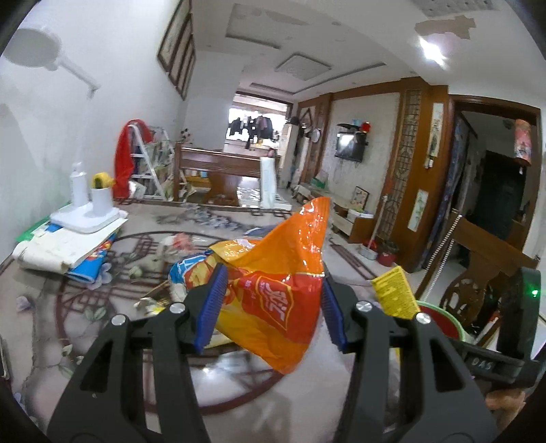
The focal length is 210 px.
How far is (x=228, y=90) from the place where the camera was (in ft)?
10.260

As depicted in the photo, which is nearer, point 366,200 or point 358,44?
point 358,44

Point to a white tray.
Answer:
[85, 218]

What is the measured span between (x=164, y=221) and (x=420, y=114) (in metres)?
2.768

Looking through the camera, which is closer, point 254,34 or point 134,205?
point 134,205

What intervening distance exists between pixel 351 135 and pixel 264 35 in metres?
2.091

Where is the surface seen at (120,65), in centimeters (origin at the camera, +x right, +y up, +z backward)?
(-67.6, 66.0, -57.0)

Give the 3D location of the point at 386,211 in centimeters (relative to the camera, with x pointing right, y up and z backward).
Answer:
(147.6, 2.8, -241.7)

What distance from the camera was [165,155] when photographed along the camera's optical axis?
146.8 centimetres

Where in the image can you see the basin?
(440,320)

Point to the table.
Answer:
(68, 307)

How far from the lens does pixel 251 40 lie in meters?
2.172

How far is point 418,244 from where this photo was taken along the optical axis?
1.977 m

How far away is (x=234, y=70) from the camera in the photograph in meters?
2.909

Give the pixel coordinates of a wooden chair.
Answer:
(478, 273)

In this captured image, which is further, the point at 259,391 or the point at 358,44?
the point at 358,44

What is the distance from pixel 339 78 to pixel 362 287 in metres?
3.670

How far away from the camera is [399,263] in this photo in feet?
7.146

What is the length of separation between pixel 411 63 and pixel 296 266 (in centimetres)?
254.5

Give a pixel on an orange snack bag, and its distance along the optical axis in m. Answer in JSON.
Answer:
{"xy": [273, 266], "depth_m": 0.113}

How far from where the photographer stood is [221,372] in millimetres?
182

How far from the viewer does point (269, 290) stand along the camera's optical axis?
4.06 inches
